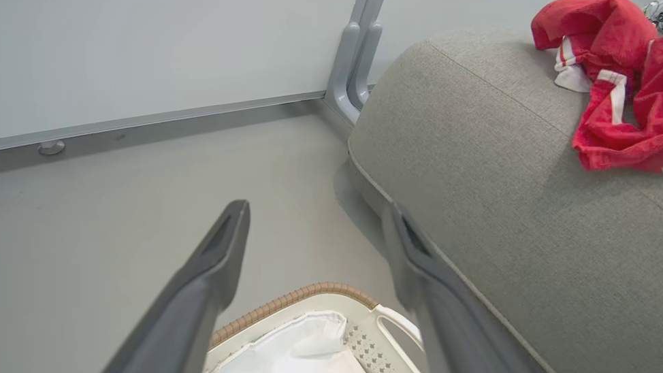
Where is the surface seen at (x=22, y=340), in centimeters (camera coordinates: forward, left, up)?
(30.4, 31.6, -15.8)

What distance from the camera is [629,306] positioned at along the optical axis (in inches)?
12.30

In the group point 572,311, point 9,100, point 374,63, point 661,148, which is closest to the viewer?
point 661,148

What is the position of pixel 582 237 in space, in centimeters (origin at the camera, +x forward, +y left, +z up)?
(33.6, -24.4, -5.0)

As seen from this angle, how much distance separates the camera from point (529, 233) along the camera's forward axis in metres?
0.368

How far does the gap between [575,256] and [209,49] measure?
1.851ft

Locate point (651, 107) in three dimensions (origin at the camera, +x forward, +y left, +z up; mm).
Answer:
(326, -302, 74)

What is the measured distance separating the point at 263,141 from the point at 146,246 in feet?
1.012

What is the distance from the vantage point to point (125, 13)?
1.400 feet

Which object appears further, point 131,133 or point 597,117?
point 131,133

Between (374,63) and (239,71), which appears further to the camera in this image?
(374,63)

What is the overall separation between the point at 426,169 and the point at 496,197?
3.56 inches

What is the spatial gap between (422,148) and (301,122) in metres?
0.362

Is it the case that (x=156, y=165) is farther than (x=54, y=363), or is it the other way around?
(x=156, y=165)

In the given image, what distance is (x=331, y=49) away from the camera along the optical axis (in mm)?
694

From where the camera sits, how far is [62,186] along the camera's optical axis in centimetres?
43.4

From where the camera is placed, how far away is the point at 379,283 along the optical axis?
0.507 metres

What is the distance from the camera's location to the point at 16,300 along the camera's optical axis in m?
0.325

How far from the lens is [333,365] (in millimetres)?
371

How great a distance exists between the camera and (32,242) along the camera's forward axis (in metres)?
0.369

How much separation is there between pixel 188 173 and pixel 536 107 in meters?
0.485

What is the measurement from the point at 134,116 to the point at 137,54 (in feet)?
0.370

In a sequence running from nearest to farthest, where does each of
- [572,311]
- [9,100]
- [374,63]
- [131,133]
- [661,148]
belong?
1. [661,148]
2. [572,311]
3. [9,100]
4. [131,133]
5. [374,63]
